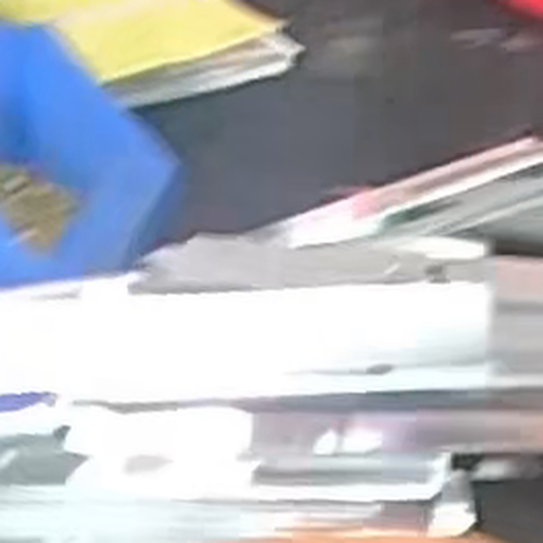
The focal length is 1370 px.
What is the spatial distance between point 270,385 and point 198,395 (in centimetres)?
2.6

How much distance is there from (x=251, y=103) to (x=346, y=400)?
409 millimetres

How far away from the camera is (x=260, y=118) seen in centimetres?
87.7

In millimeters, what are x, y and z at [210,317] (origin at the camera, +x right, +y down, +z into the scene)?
(-22, 16, 494)

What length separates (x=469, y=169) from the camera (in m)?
0.610

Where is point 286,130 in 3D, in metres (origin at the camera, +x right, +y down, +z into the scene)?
(0.010, -0.091, 0.881)

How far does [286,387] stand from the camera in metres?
0.495

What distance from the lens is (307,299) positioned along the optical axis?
19.49 inches

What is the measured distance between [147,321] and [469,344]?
11.8cm

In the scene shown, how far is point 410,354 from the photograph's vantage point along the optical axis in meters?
0.499

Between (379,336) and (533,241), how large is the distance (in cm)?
15.6

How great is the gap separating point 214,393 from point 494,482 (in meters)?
0.110

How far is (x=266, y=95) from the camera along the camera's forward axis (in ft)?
2.874

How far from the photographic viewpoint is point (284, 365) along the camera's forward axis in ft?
1.625

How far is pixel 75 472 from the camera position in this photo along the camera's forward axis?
509 millimetres

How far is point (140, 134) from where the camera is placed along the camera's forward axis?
65.0cm

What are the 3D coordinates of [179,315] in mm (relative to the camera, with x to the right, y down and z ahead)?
(-33, 16, 495)

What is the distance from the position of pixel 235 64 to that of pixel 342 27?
0.425ft
